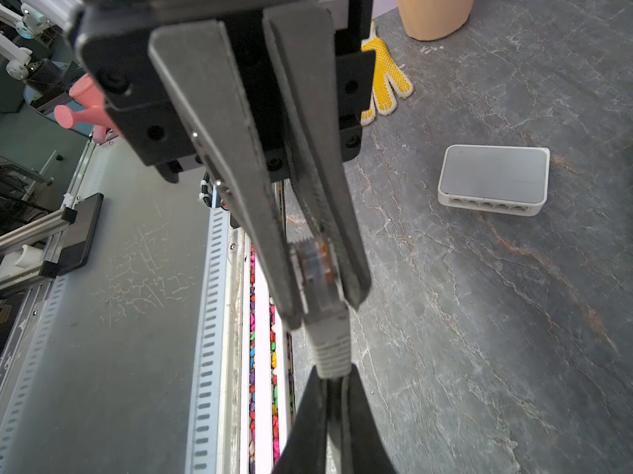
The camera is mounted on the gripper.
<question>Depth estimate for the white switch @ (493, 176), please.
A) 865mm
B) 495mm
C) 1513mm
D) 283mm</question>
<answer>D</answer>
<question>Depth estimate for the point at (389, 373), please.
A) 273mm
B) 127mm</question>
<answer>A</answer>
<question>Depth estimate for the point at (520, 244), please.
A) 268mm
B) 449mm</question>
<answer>A</answer>
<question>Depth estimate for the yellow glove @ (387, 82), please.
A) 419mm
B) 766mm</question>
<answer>A</answer>
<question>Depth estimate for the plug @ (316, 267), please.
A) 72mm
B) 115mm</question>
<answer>A</answer>
